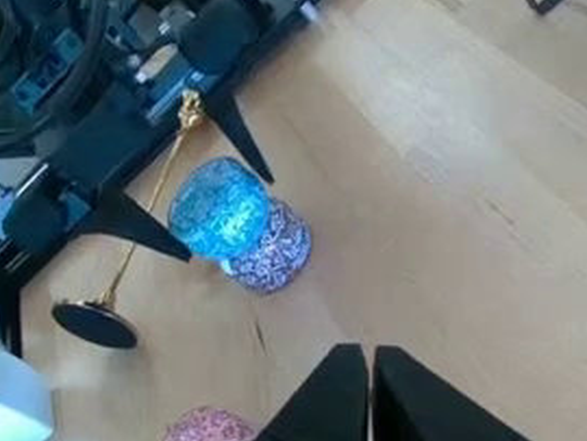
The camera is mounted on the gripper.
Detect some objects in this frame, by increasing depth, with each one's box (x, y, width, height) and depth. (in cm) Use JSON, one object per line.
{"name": "blue patterned cup", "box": [220, 198, 91, 95], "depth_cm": 45.7}
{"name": "gold candlestick", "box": [52, 89, 152, 261], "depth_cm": 51.7}

